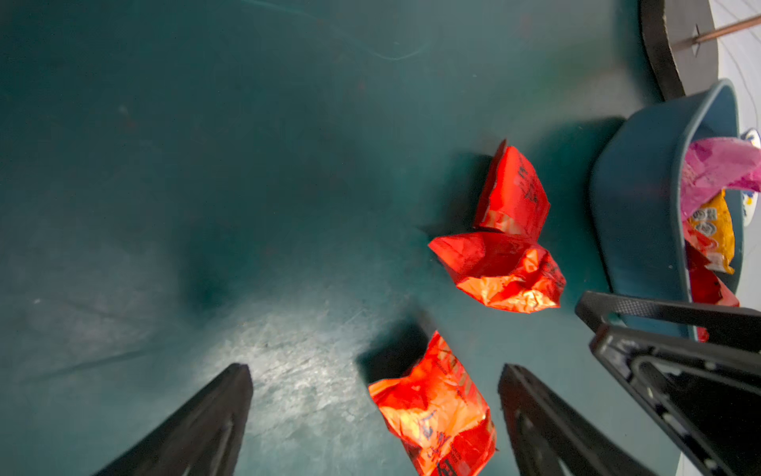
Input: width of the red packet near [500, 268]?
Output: 4.2 cm.
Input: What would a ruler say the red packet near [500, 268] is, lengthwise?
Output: 7.6 cm.
